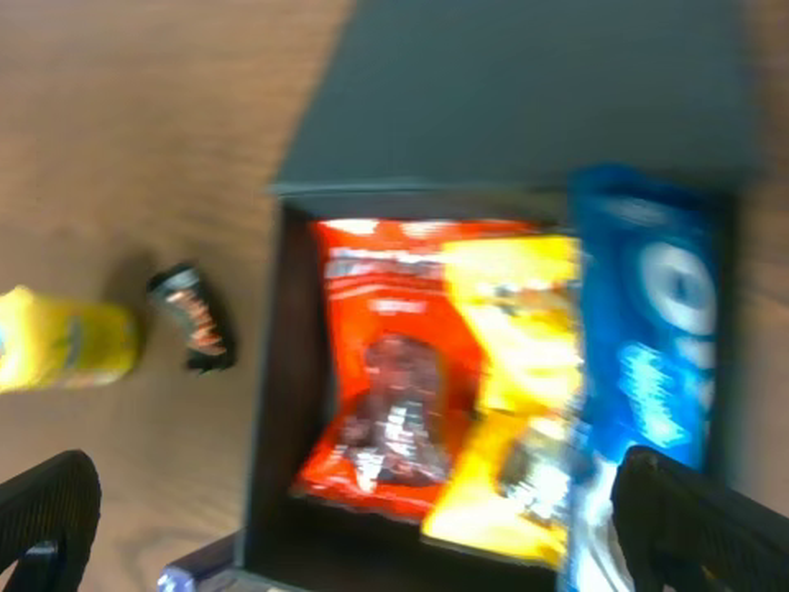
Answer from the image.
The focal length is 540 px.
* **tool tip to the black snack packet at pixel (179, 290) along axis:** 10 inches
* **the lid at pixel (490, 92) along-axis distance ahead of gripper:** 8 inches
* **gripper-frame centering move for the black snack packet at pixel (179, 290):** Left: 5 inches; down: 3 inches
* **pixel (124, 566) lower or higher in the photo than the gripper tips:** Lower
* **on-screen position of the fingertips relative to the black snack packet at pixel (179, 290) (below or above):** Below
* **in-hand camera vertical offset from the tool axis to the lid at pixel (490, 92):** Up: 2 inches
